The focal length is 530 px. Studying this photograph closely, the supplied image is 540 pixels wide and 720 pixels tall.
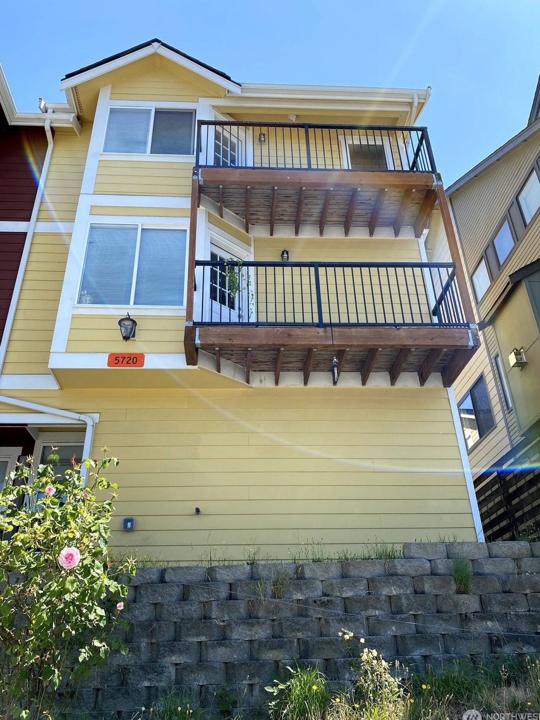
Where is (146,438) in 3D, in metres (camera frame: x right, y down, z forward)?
(-1.80, 1.15, 7.65)

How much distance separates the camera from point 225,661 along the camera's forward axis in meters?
4.91

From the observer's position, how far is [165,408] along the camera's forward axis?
7.86 metres

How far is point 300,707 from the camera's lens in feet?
14.5

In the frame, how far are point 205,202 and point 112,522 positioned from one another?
5380 mm

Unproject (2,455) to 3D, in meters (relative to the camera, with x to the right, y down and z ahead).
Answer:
(-4.35, 1.55, 8.55)

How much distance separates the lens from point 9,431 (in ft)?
27.3

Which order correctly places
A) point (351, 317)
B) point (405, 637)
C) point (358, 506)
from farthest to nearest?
1. point (351, 317)
2. point (358, 506)
3. point (405, 637)

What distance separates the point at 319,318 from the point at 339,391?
1.41 metres

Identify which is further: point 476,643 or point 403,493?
point 403,493

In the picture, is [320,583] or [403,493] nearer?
[320,583]

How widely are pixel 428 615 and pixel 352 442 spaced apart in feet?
9.50

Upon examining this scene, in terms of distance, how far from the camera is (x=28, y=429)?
26.6ft

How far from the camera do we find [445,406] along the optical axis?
827 centimetres

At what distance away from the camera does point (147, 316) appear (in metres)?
7.86

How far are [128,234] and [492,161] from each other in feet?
29.6

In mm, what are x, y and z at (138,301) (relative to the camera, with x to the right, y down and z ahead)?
(-2012, -888, 8010)

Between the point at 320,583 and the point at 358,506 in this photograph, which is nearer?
the point at 320,583

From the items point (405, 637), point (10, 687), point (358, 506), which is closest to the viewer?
point (10, 687)

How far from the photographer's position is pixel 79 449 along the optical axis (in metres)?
8.62

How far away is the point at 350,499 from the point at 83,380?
4202 mm

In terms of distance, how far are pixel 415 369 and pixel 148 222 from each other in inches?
195

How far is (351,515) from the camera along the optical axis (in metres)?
7.37
